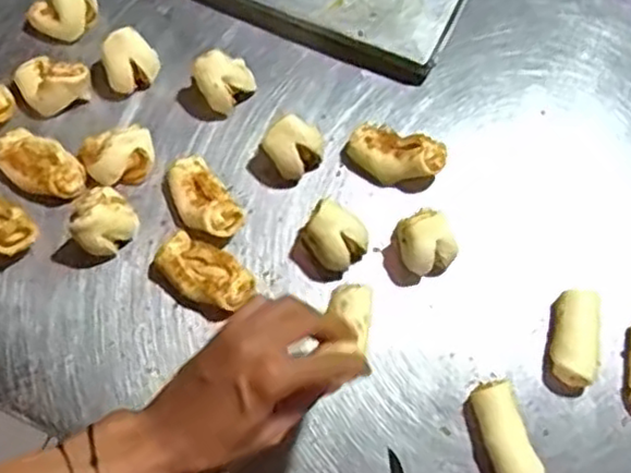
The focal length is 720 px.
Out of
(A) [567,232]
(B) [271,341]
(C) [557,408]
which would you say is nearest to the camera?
(B) [271,341]

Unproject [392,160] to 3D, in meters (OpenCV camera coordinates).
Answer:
(0.072, -0.070, 0.669)

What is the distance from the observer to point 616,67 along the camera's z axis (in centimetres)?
73.5

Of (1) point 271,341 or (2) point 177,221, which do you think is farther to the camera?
(2) point 177,221

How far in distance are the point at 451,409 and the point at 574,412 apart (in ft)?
0.35

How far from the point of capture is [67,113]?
716 mm

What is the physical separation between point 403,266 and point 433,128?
0.497 ft

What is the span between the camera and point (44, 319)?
640mm

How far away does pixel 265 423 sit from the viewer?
0.46 metres

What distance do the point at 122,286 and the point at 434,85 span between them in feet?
1.18

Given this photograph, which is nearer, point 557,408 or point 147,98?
point 557,408

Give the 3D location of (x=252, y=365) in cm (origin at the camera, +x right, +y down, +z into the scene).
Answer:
(-3.9, 7.9, 44.5)

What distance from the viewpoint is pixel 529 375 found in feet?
2.05

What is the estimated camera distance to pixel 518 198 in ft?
2.26

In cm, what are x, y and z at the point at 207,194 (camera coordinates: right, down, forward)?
(-9.7, -3.8, 65.6)

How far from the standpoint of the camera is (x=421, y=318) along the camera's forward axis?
640 mm

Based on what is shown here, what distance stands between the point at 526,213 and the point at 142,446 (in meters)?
0.42

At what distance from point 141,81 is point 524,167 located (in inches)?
15.20

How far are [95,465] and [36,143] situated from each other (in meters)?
0.35

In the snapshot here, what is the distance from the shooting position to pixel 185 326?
0.64 m

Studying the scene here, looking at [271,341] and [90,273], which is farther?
[90,273]

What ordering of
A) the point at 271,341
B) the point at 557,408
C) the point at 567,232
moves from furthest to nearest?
the point at 567,232
the point at 557,408
the point at 271,341

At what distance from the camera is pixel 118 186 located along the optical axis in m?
0.68
